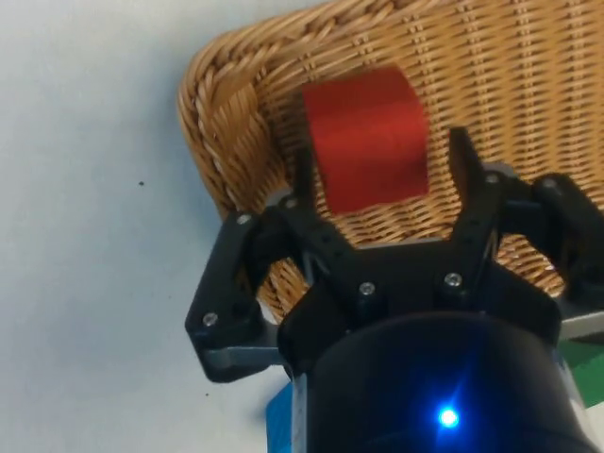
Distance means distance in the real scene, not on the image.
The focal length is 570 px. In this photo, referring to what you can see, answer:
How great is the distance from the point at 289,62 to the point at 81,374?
0.896ft

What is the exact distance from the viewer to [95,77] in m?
0.296

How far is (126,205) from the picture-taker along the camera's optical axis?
339 mm

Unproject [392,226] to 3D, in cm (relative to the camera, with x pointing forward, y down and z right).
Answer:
(34.5, -0.6, 5.3)

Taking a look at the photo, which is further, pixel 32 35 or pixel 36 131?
pixel 36 131

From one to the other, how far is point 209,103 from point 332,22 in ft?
0.197

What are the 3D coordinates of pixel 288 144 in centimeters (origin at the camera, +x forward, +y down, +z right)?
(30.8, -4.9, -0.8)

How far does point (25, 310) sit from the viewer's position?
377mm

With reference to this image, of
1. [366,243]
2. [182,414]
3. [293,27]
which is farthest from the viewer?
[182,414]

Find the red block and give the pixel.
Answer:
(367,138)

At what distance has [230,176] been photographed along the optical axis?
0.863 feet

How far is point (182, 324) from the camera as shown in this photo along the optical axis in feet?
1.296

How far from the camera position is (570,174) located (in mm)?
338

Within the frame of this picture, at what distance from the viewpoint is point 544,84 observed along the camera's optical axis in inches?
11.95

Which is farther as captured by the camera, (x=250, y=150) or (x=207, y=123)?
(x=250, y=150)

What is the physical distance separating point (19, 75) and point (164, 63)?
0.239 feet

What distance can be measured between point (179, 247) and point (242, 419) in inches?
6.75

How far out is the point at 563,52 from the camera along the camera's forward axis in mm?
295
